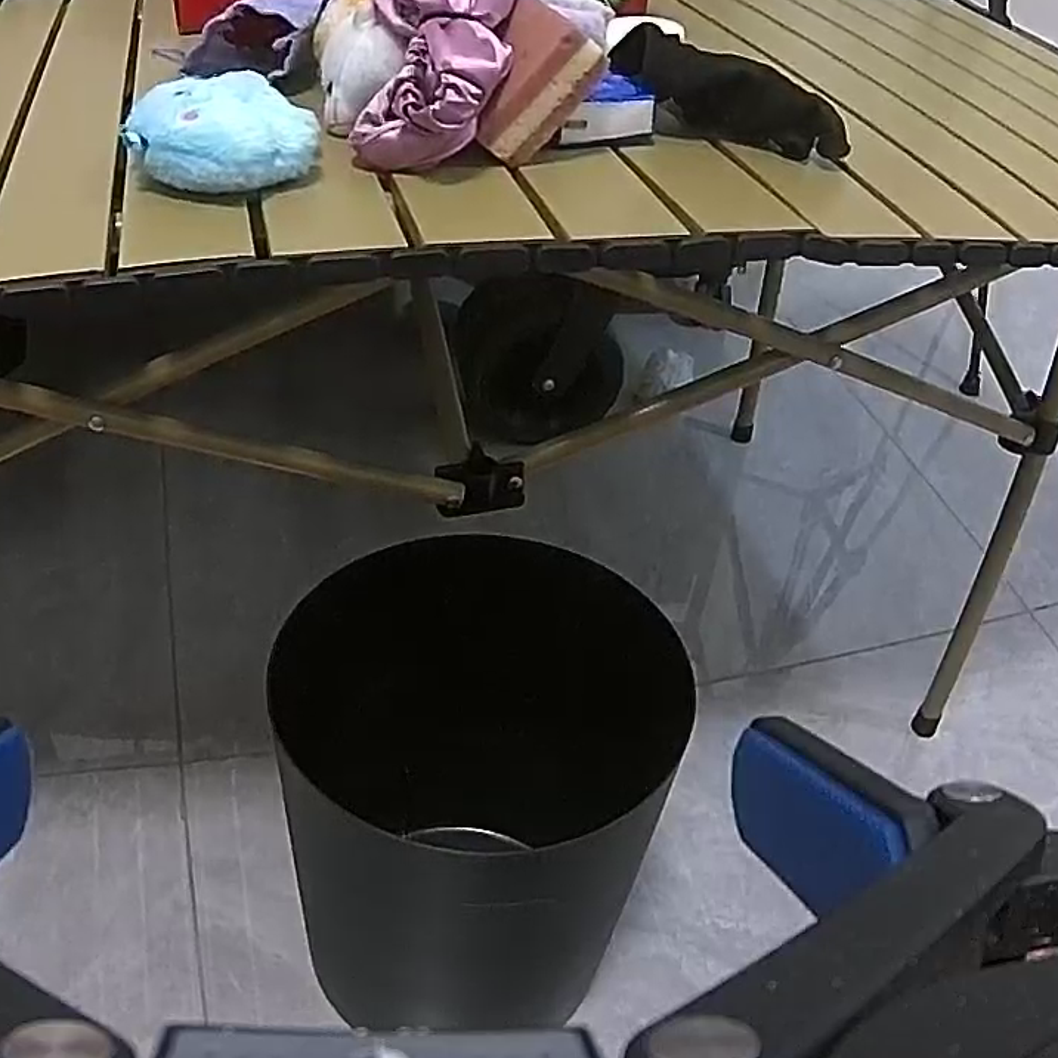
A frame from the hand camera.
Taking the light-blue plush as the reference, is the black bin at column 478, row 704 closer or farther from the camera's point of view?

Farther.

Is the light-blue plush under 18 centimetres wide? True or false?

True.

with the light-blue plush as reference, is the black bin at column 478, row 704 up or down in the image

Down.

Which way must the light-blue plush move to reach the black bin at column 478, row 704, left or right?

Right.

